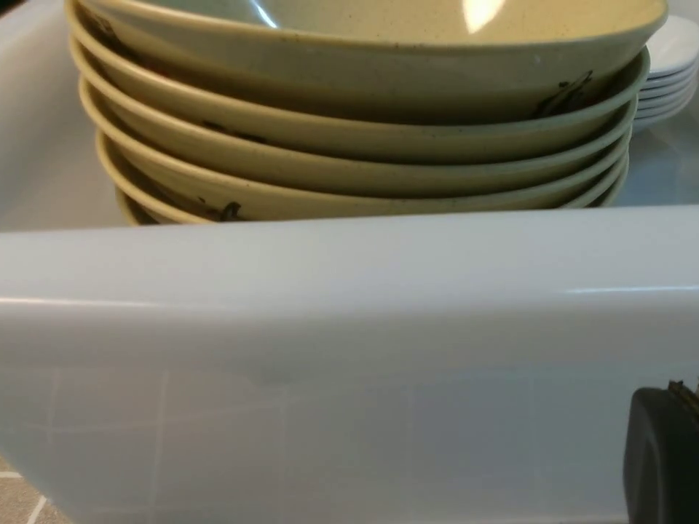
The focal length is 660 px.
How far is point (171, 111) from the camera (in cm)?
18.5
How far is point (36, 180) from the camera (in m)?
0.240
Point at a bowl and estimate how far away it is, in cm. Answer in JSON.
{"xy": [381, 60], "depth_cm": 16.4}
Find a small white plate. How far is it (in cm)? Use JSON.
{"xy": [676, 42], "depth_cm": 45.2}
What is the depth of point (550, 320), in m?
0.112
